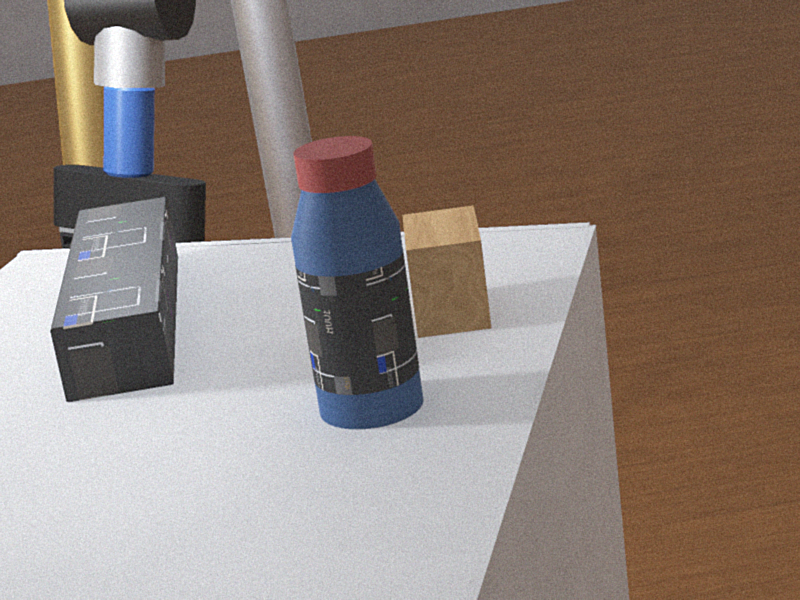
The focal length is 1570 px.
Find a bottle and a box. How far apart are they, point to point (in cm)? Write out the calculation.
Bottle: at (353, 288), depth: about 58.9 cm
Box: at (118, 302), depth: about 68.0 cm
Gap across the image: about 10.5 cm
Depth gap = 68.0 - 58.9 = 9.1 cm
Total distance = sqrt(gap across the image^2 + depth gap^2) = sqrt(10.5^2 + 9.1^2) = 13.9 cm
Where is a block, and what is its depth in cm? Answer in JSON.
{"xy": [446, 271], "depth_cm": 67.9}
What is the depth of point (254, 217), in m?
2.800
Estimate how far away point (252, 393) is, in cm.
65.7
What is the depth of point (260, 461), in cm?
59.7
